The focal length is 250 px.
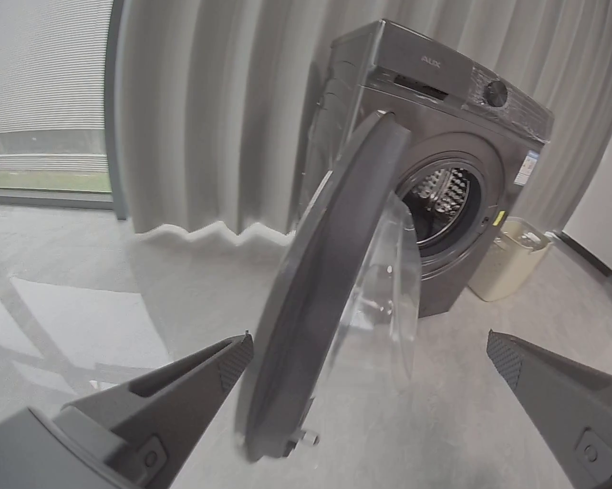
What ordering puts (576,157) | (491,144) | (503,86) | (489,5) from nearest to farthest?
(503,86) → (491,144) → (489,5) → (576,157)

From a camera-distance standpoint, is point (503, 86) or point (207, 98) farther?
point (207, 98)

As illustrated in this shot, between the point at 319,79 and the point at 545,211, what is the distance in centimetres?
213.1

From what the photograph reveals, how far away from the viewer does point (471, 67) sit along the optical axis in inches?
13.10

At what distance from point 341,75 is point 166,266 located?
2.937 ft

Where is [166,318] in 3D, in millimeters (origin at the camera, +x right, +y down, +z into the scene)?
(-451, 240, 760)

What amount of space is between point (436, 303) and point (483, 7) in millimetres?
1254

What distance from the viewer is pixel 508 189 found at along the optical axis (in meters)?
0.542

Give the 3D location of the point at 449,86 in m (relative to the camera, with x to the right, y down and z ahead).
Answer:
(0.256, -0.295, 0.350)

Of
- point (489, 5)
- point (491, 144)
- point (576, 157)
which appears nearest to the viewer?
point (491, 144)

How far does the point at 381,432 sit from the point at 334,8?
4.229ft

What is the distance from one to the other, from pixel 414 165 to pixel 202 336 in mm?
755

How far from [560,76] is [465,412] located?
1794 mm

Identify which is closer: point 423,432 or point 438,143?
point 438,143

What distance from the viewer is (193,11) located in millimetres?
559

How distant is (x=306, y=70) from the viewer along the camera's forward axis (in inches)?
28.74

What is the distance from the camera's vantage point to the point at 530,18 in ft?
1.787

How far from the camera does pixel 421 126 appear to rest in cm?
40.9

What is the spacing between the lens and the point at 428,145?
44.3 cm

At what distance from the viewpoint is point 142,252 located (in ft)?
3.160

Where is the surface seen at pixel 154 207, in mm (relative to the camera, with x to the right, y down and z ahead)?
(-648, -138, 995)

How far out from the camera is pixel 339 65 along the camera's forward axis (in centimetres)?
50.0
